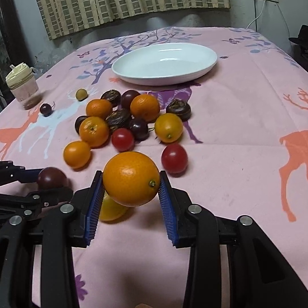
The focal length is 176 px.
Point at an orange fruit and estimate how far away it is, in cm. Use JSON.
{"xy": [131, 179], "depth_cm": 10.3}
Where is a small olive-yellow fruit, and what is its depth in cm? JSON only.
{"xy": [81, 94], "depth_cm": 38.3}
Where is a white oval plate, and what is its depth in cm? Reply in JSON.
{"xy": [165, 64], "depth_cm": 42.7}
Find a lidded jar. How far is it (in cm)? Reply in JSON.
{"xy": [23, 88], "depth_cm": 40.6}
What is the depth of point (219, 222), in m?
0.068
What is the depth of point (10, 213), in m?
0.113
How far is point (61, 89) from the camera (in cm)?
46.4
